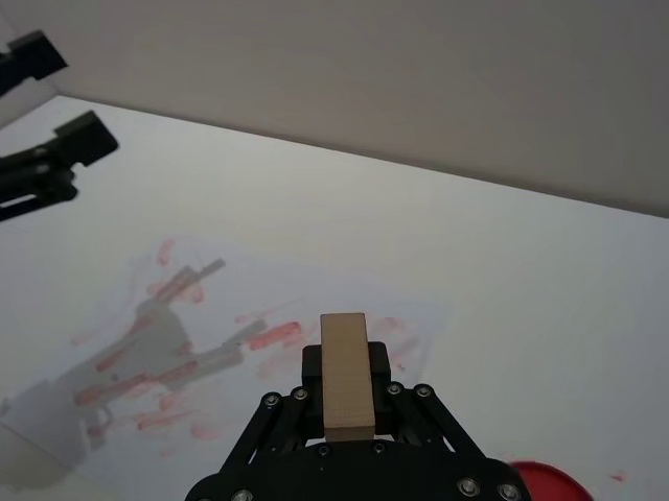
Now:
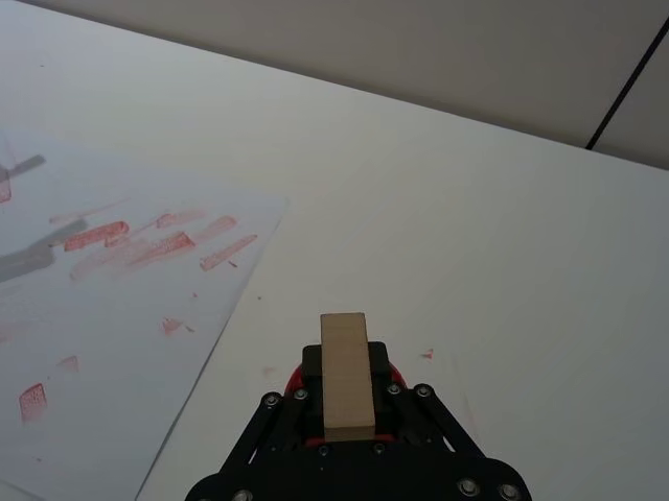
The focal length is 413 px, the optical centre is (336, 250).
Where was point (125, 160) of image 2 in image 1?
[292, 262]
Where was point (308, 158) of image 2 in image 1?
[459, 256]
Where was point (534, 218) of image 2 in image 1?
out of view
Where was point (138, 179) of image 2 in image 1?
[305, 280]
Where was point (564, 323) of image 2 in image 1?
out of view
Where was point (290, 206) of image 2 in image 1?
[447, 306]
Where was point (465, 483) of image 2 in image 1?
on the gripper
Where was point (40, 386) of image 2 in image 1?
hidden
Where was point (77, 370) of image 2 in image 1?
hidden
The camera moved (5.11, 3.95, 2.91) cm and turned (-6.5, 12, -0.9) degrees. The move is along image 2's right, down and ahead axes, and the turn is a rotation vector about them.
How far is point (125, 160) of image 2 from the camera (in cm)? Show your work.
Match in image 1: (292, 262)
Lens distortion: small
With the camera's turn undone = (292, 262) rotated by (6.5, -12, 0.9) degrees = (201, 213)
Parallax in x = 201 − 125 = 76 px
Pixels from centre = 201 − 336 = -135 px
Depth = (focal length × move right − pixels from centre × move ahead) ÷ parallax = (413 × 5.11 − (-135) × 2.91) ÷ 76 = (2110.43 − (-392.85)) ÷ 76 = 2503.28 ÷ 76 = 32.9 cm
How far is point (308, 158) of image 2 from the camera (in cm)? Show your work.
Match in image 1: (459, 256)
Lens distortion: small
With the camera's turn undone = (459, 256) rotated by (6.5, -12, 0.9) degrees = (370, 211)
Parallax in x = 370 − 308 = 62 px
Pixels from centre = 370 − 336 = 34 px
Depth = (focal length × move right − pixels from centre × move ahead) ÷ parallax = (413 × 5.11 − 34 × 2.91) ÷ 62 = (2110.43 − 98.94) ÷ 62 = 2011.49 ÷ 62 = 32.4 cm
